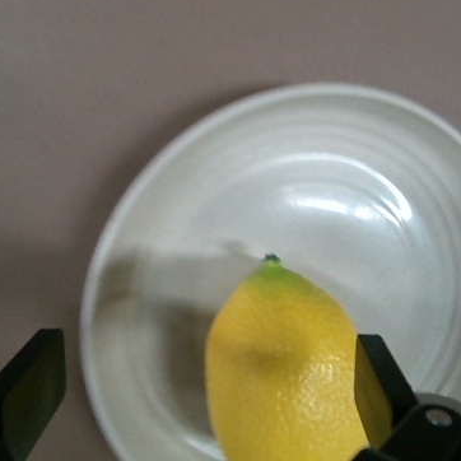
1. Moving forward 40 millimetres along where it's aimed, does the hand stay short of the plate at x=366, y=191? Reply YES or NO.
YES
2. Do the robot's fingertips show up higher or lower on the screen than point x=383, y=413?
higher
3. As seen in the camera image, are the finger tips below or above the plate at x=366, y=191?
below
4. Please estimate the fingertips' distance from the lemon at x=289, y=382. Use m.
approximately 0.027 metres
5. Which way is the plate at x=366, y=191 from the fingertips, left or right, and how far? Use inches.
2.6 inches right
